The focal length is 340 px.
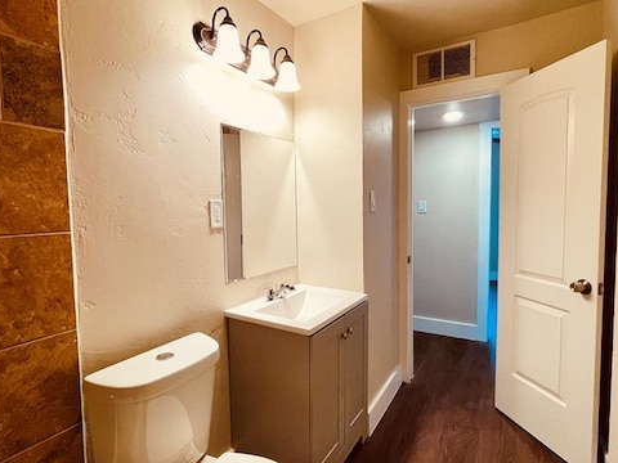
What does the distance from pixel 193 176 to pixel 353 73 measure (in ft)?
3.30

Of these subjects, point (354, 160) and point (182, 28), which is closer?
point (182, 28)

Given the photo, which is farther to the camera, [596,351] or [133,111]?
[596,351]

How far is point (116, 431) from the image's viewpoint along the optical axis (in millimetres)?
997

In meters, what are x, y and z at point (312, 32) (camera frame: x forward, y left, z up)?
(1.90, -0.02, 1.12)

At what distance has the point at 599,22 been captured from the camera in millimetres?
1778

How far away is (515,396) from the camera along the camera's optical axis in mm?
1943

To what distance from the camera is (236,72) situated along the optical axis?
1587 millimetres

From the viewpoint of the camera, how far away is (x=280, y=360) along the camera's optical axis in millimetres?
1427

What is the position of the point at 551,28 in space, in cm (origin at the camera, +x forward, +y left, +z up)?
(189, -137, 114)

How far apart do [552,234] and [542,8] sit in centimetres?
124

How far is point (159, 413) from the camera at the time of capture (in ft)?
3.42

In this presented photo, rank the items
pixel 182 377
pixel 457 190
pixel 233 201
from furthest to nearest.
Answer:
pixel 457 190
pixel 233 201
pixel 182 377

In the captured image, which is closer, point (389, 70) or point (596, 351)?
point (596, 351)

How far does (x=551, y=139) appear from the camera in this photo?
1677 millimetres

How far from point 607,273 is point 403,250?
1082 millimetres

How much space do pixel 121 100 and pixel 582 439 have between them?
8.00 ft

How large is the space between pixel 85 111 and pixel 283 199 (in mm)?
1057

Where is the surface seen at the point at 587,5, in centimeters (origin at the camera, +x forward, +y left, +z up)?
(180, -150, 122)

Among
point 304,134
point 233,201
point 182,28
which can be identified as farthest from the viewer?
point 304,134

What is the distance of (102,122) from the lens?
44.0 inches

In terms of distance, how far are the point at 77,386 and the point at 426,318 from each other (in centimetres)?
302

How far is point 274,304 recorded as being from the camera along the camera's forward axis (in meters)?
1.72
